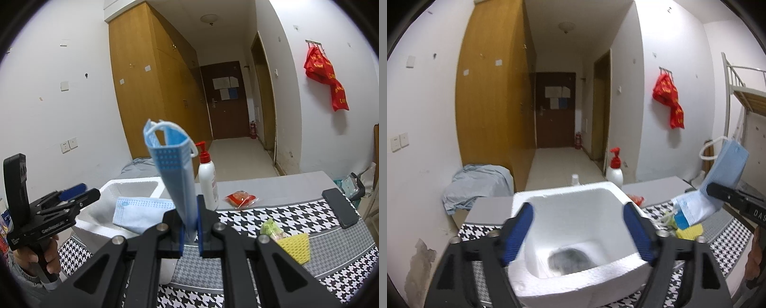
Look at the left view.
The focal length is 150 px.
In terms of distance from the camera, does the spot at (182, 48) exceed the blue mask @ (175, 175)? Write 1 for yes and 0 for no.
1
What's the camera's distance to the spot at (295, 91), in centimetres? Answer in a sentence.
The depth of the spot at (295, 91) is 93.1 centimetres.
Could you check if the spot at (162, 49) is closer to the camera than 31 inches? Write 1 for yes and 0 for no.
0
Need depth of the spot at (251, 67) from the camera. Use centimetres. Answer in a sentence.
The z-distance from the camera to the spot at (251, 67) is 237.8 centimetres.
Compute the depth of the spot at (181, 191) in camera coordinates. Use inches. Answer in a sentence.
The spot at (181, 191) lies at roughly 2.7 inches from the camera.
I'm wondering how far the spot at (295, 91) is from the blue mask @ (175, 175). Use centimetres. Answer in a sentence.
The 3D distance between the blue mask @ (175, 175) and the spot at (295, 91) comes to 143.6 centimetres.
